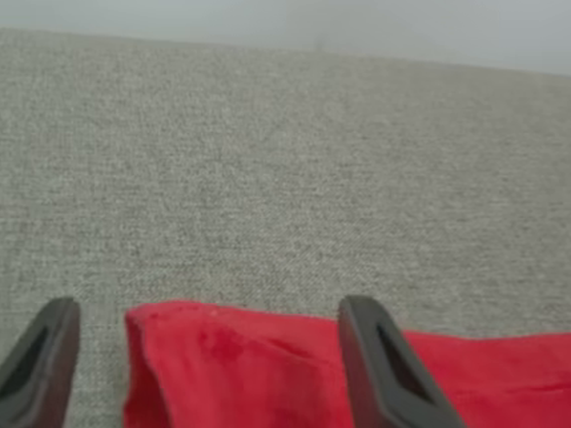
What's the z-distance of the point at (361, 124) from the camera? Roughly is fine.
The camera is 23cm from the point at (361, 124).

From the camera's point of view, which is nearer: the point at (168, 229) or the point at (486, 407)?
The point at (486, 407), by the look of it.

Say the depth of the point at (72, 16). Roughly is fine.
About 38cm.

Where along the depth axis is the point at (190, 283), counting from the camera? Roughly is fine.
Around 15cm.

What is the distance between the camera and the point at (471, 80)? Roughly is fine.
Approximately 31cm.

